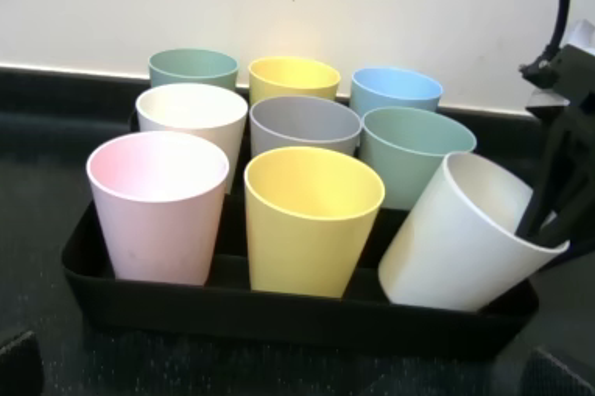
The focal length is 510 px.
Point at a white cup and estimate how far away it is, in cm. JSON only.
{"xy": [461, 236], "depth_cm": 24.6}
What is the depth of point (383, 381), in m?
0.28
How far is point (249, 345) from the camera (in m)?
0.29
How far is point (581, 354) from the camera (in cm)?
30.1
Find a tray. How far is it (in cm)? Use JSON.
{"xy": [281, 320], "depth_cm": 27.7}
